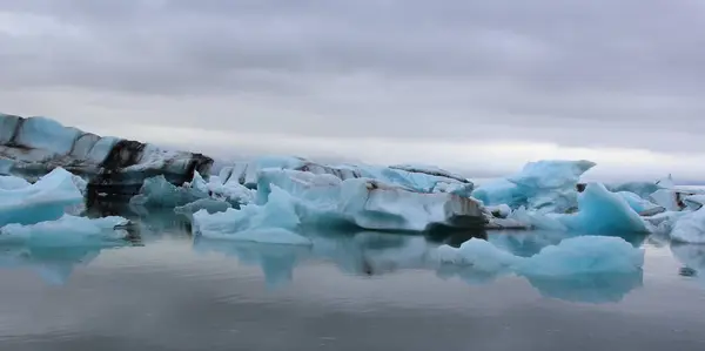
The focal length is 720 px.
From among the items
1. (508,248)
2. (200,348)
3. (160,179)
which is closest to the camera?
(200,348)

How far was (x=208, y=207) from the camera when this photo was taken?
56.3 ft

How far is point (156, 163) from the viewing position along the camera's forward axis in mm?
22375

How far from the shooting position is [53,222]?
914 cm

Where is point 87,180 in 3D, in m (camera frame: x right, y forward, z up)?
(-8.11, 22.06, -0.14)

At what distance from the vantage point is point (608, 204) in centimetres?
1254

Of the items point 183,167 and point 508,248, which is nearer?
point 508,248

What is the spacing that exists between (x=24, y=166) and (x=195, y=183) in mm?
5043

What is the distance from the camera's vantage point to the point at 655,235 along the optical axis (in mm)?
13508

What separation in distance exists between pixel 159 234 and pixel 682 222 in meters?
8.78

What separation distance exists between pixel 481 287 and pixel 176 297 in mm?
2640

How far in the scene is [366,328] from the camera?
458 cm

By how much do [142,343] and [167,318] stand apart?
0.68 meters

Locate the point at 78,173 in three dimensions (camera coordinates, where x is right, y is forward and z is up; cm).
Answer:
(-829, 2177, 7)

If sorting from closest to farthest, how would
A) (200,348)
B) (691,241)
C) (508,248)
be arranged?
(200,348)
(508,248)
(691,241)

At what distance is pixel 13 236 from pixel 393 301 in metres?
5.63

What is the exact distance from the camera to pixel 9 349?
3.84m

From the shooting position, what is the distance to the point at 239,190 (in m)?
19.1

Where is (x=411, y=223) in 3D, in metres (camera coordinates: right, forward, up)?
(0.99, 12.03, -0.80)

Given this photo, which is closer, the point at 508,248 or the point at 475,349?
the point at 475,349

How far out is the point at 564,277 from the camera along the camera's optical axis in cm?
705

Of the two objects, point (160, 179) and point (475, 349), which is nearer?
point (475, 349)

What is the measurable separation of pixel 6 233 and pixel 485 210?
8.14 metres
